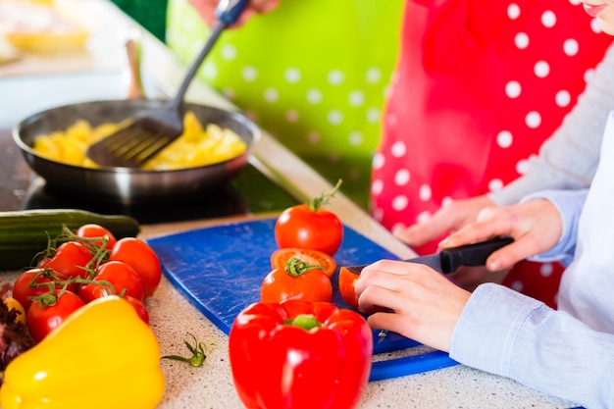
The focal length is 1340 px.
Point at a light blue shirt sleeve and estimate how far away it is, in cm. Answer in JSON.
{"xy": [568, 219], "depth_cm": 131.8}
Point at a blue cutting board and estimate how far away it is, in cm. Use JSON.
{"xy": [247, 265], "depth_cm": 129.2}
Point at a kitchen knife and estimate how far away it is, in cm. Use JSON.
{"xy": [456, 255], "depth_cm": 125.0}
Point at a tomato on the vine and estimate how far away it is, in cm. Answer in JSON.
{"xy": [310, 227], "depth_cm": 127.5}
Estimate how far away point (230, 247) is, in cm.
133.0
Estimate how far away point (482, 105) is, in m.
1.568
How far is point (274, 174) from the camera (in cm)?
158.7
